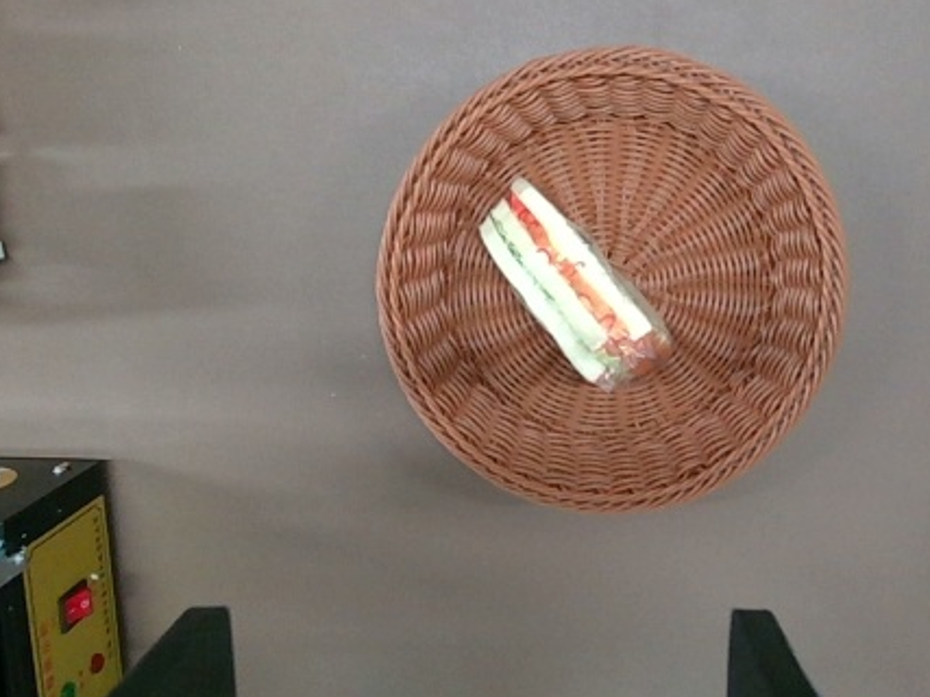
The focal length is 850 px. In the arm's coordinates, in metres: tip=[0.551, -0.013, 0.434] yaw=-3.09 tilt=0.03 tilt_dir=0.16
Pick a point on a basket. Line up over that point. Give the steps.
Basket: at (658, 153)
Spot straight below the gripper: (549, 321)
Offset right in the image ~ 0.074 m
Offset up in the image ~ 0.112 m
Image right, in the arm's axes = (cos(yaw), sin(yaw)) = (cos(-3.09), sin(-3.09)) = (-0.999, -0.052)
Image up, in the arm's axes = (-sin(yaw), cos(yaw)) = (0.052, -0.999)
Move = offset right * image right + offset up * image up = 0.074 * (-0.999, -0.052) + 0.112 * (0.052, -0.999) = (-0.068, -0.116) m
Goal = tip + move = (0.551, -0.013) + (-0.068, -0.116) = (0.483, -0.129) m
Length of the move = sqrt((-0.068)**2 + (-0.116)**2) = 0.134 m
Lined up before moving (within 0.02 m)? 0.134 >= 0.02, so no
